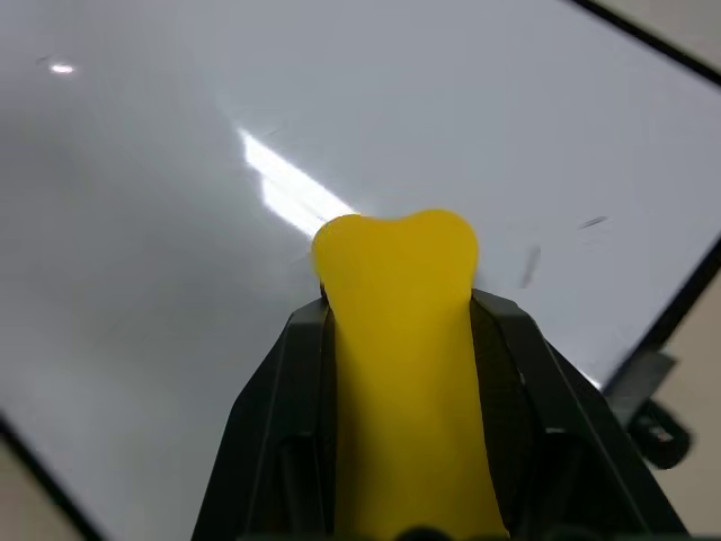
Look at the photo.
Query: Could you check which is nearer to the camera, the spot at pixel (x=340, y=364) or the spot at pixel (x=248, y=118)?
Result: spot at pixel (x=340, y=364)
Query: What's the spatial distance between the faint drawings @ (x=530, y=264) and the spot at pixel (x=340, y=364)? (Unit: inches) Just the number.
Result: 2.1
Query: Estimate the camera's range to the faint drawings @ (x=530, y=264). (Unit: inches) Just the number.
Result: 4.2
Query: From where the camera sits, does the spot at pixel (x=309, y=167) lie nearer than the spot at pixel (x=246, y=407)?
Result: Nope
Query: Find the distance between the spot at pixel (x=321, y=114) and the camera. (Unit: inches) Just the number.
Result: 4.7
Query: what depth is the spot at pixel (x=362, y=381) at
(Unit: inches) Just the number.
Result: 3.4
